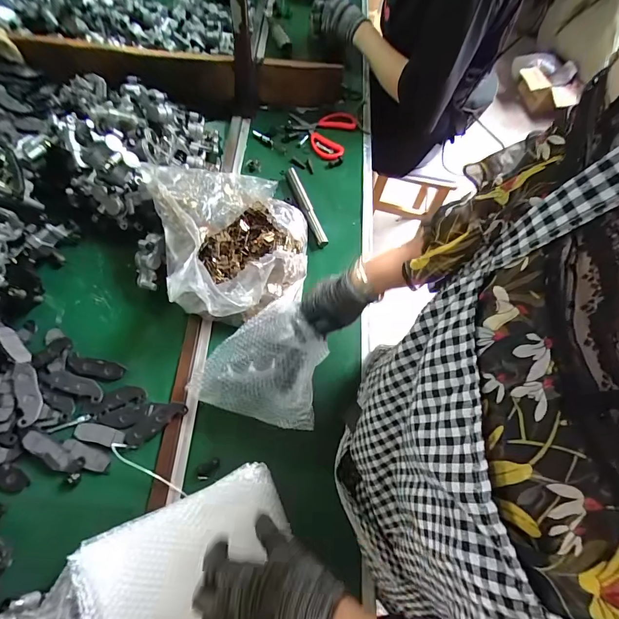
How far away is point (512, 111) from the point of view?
72.97 inches

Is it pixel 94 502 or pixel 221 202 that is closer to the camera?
pixel 94 502

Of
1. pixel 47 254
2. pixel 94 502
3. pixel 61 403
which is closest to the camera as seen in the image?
pixel 94 502

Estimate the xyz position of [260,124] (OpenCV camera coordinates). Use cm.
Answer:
(-11.4, -42.6, 84.3)

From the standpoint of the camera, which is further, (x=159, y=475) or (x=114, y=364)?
(x=114, y=364)

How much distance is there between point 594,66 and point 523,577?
234.2 centimetres

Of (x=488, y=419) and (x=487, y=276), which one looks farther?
(x=487, y=276)

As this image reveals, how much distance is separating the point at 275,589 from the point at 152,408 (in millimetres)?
316

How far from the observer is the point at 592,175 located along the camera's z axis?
0.615 ft

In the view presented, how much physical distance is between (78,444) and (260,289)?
0.333 metres

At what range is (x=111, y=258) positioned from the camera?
648 millimetres

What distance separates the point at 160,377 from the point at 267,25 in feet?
3.205

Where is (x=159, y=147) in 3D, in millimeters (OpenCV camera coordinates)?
(-273, -295, 666)

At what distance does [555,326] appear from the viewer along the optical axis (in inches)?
7.27

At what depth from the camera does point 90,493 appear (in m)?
0.489

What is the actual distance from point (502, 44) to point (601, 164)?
2.640 ft

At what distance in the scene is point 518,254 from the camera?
0.211 metres

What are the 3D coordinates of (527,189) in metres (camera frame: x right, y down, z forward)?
(0.139, -0.076, 0.233)

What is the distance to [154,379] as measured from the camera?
0.558 meters

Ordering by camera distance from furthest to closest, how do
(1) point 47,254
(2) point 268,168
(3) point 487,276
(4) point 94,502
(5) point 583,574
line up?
(2) point 268,168
(1) point 47,254
(4) point 94,502
(3) point 487,276
(5) point 583,574

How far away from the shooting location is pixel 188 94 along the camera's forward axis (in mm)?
834

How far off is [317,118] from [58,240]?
57.6 centimetres

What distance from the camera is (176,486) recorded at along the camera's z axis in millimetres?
496
